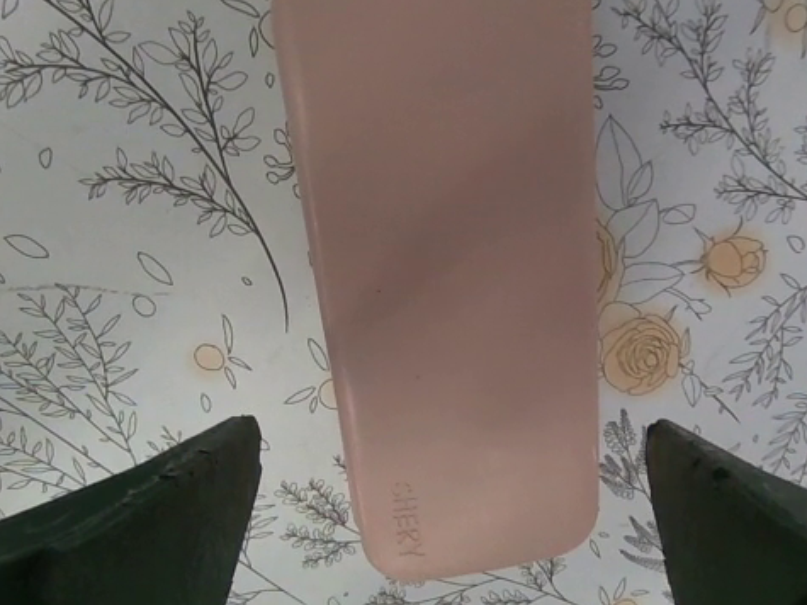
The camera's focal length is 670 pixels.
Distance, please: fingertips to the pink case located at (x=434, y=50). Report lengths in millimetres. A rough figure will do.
about 83 mm
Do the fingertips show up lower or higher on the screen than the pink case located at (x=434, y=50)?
lower
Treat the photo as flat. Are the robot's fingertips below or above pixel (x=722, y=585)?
above
